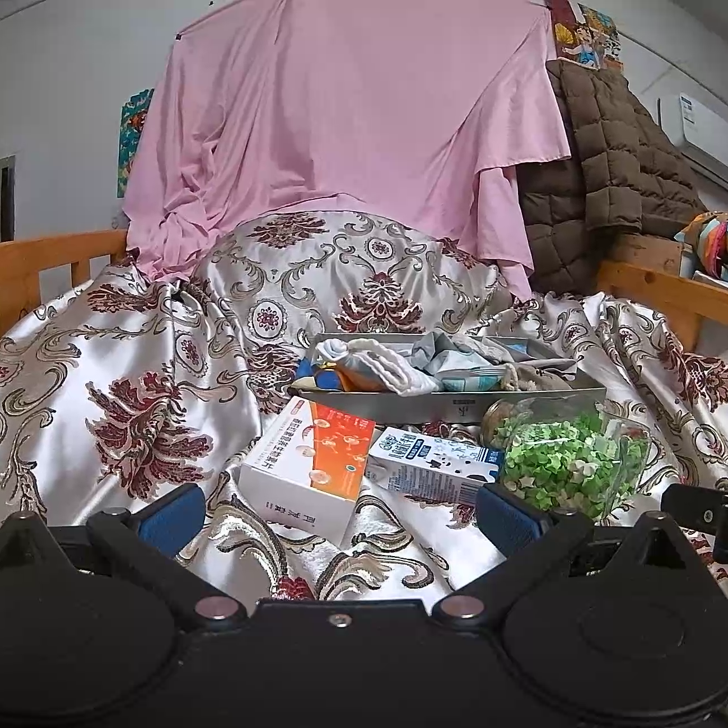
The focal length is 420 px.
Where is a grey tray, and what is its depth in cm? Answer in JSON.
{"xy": [464, 407], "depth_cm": 42.3}
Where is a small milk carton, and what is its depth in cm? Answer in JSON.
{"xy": [433, 469], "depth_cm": 33.3}
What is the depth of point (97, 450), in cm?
26.6
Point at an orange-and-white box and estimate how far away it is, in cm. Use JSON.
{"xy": [302, 474], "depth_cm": 26.7}
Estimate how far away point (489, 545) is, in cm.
26.4
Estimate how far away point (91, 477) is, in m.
0.239
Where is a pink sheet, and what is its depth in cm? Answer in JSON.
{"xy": [399, 110], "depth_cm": 105.7}
